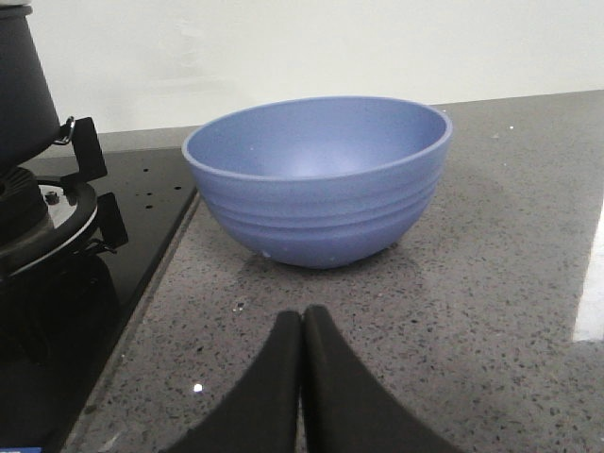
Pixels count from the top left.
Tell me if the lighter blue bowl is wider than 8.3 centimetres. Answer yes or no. yes
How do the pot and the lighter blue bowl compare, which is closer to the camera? the lighter blue bowl
